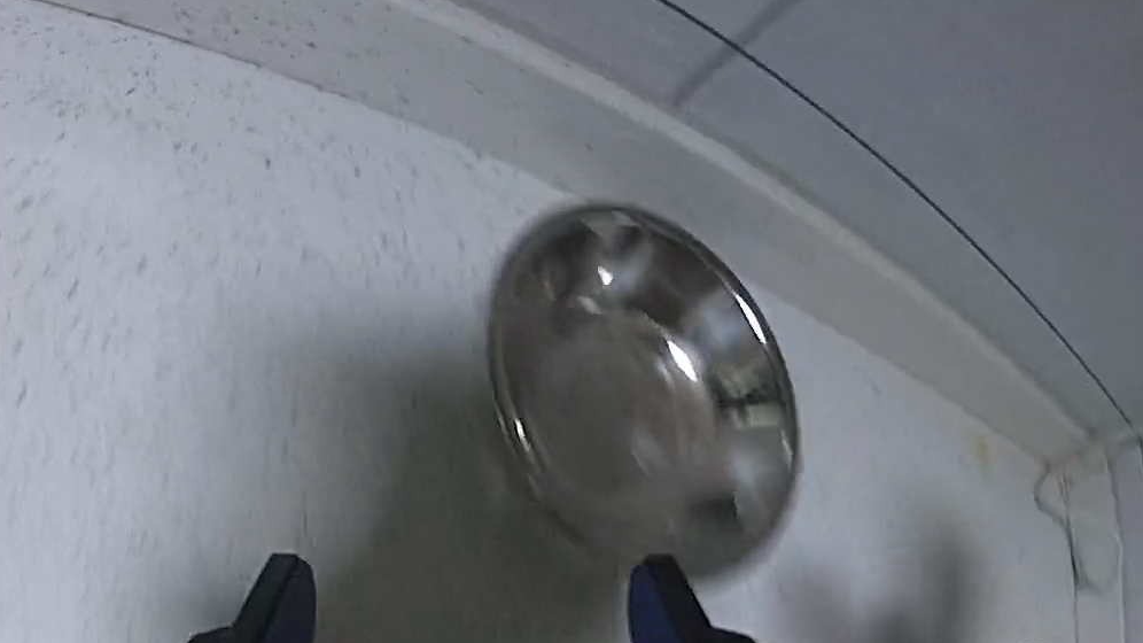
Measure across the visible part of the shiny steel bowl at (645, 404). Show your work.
Actual size ~ 12.7 cm
Edges: (572, 208), (708, 571)
Size in pixels = sqrt((708 - 572)**2 + (571 - 208)**2) = 388 px
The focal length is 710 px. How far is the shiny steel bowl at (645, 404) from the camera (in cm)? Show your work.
Distance from the camera = focal length * actual size / size in pixels = 710 * 12.7 / 388 = 23.2 cm
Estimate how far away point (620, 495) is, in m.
0.217
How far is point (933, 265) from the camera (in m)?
0.289
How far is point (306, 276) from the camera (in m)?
0.206
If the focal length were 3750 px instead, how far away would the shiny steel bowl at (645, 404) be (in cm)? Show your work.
Distance from the camera = focal length * actual size / size in pixels = 3750 * 12.7 / 388 = 122.7 cm
